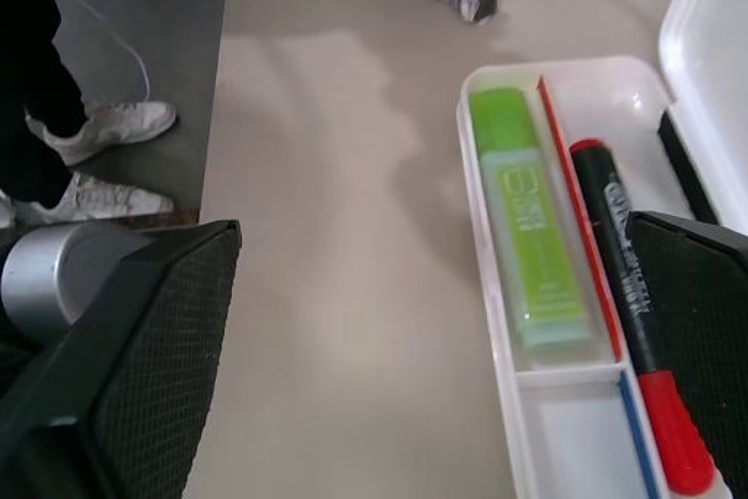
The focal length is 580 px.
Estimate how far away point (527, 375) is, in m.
0.186
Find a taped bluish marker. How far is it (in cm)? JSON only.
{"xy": [648, 472], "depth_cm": 16.8}
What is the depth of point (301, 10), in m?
0.323
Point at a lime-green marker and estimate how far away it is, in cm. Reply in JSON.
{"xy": [543, 299], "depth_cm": 19.4}
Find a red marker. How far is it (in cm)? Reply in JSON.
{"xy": [683, 453], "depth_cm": 16.4}
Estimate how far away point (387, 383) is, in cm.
20.1
